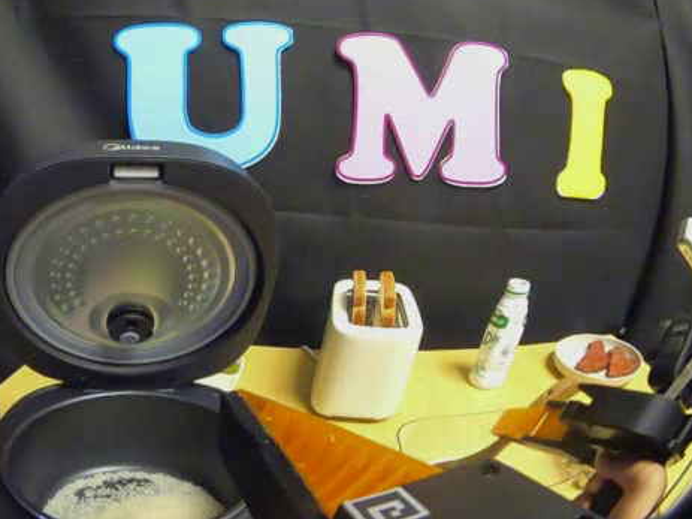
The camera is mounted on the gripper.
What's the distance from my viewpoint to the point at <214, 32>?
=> Estimated at 0.763 m.
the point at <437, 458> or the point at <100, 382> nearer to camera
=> The point at <100, 382> is nearer.
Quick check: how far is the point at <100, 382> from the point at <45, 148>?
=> About 0.616 m.
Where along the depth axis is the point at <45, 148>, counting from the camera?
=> Somewhere near 0.740 m.
